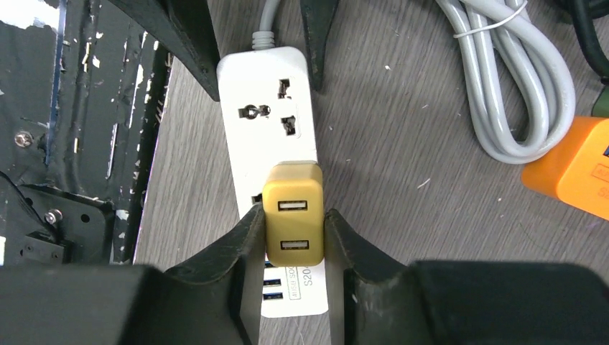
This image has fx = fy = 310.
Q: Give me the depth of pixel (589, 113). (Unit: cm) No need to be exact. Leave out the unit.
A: 19
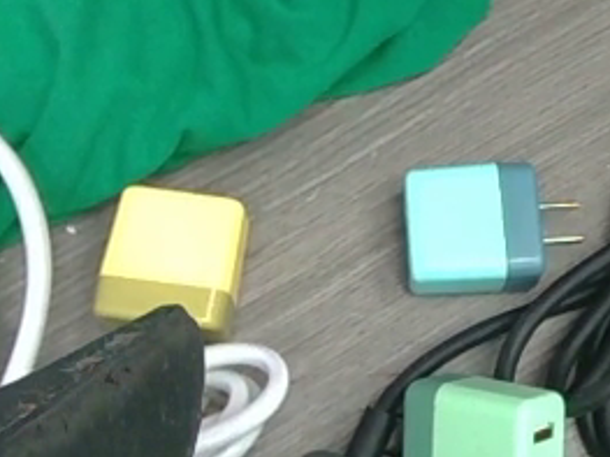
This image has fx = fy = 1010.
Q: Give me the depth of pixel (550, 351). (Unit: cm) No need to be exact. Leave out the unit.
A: 34
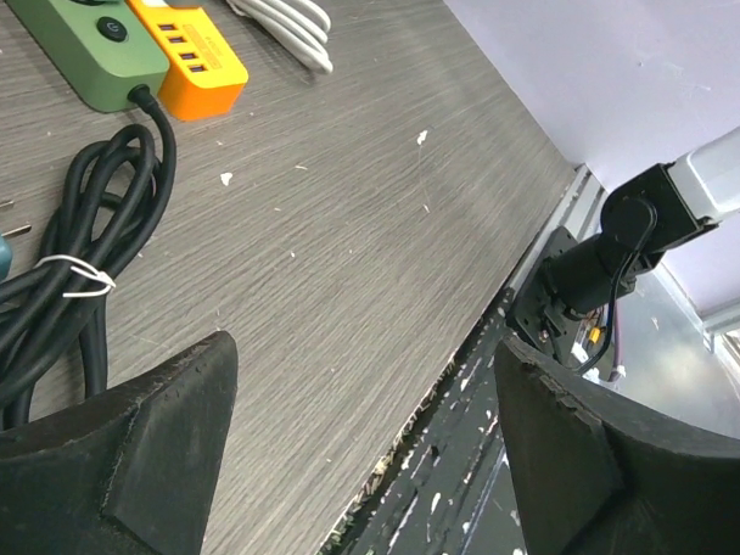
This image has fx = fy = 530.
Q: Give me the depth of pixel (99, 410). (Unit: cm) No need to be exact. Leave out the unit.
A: 9
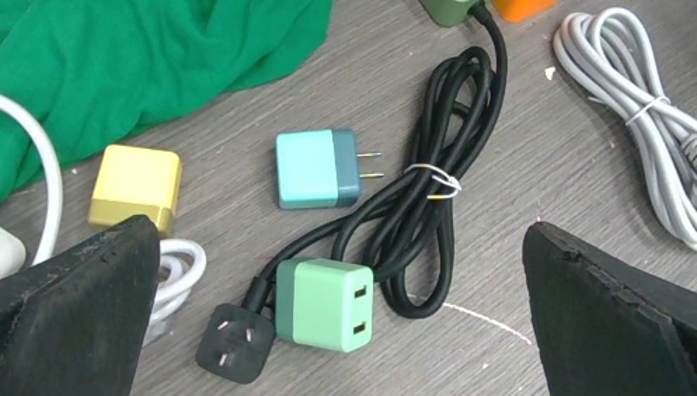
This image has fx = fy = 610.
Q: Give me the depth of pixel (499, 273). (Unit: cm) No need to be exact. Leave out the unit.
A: 36
